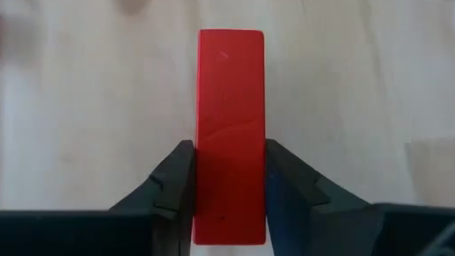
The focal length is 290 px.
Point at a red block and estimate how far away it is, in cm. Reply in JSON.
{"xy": [230, 223], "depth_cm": 8.7}
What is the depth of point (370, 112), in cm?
13.5
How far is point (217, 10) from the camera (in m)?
0.142
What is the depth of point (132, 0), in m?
0.142
